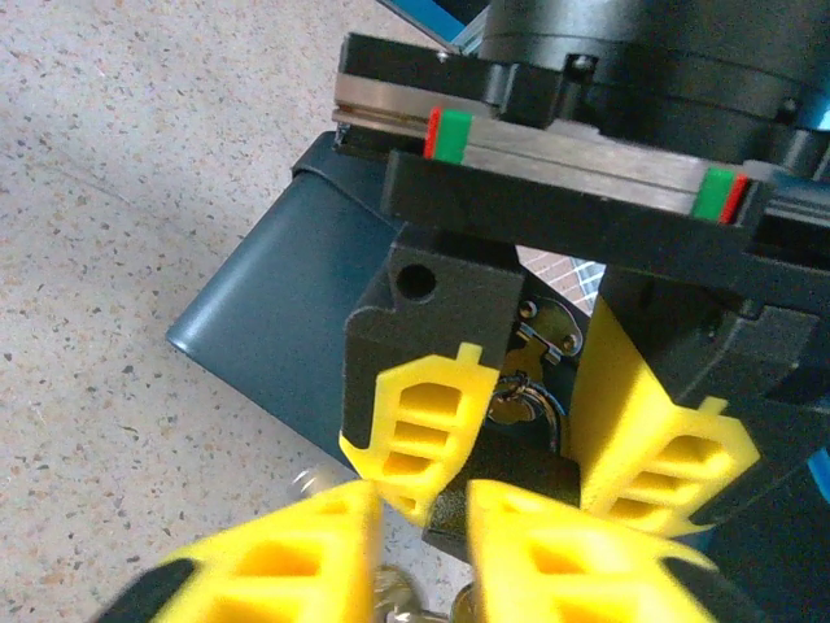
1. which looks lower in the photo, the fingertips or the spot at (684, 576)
The spot at (684, 576) is lower in the photo.
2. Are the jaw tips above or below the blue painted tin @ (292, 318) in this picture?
The jaw tips appear below the blue painted tin @ (292, 318) in the picture.
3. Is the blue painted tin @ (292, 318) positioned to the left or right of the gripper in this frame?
Left, I think.
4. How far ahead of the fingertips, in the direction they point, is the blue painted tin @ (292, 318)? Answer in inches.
Roughly 2.0 inches ahead of the tips.
